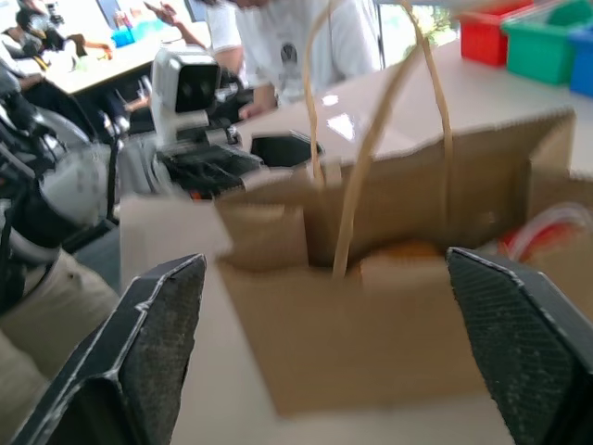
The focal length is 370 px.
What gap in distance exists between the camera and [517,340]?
0.070 metres

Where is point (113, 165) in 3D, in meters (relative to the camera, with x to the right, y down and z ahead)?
(-0.165, -0.052, 0.335)

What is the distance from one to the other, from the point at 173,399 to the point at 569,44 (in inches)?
24.77

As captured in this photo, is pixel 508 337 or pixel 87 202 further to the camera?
pixel 87 202

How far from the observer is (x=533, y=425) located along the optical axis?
0.218 feet

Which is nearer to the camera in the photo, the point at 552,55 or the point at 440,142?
the point at 440,142

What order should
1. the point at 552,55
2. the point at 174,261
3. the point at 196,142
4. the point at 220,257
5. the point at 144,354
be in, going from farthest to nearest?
the point at 552,55
the point at 196,142
the point at 220,257
the point at 174,261
the point at 144,354

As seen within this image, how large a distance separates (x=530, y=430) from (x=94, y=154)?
14.53 inches

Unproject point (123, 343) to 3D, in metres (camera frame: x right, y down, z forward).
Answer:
(-0.028, 0.020, 0.060)

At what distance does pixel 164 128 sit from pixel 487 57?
563 mm

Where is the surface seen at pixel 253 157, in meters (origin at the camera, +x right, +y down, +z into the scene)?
(-0.030, -0.050, 0.280)

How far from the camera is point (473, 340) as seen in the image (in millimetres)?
89

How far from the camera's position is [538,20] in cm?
56.9

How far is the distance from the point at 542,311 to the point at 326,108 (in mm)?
623

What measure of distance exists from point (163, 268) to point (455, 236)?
0.794 ft

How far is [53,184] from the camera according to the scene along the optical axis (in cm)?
33.5

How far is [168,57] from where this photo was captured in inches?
11.29

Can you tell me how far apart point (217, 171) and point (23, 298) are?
11.03 inches

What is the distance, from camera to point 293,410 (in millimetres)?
232

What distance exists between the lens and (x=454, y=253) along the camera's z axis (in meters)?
0.099

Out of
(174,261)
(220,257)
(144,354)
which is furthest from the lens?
(220,257)

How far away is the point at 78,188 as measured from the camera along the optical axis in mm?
336

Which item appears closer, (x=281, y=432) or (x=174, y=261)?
(x=174, y=261)
